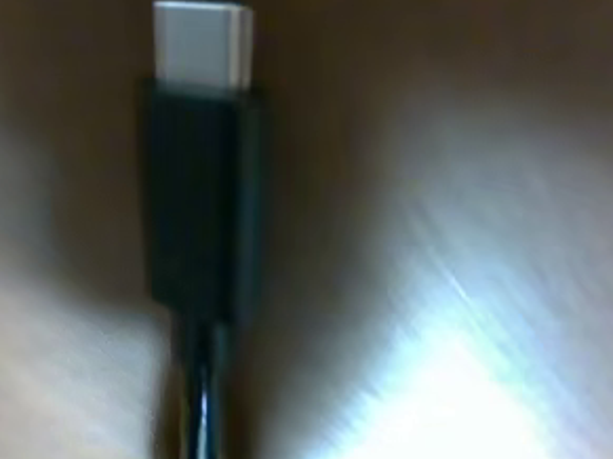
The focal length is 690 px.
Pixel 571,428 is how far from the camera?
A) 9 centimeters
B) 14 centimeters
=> A)
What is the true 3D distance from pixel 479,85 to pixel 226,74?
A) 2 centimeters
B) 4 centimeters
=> A)
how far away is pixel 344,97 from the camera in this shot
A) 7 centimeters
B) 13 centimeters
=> A)
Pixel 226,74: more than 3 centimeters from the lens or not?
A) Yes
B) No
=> A)
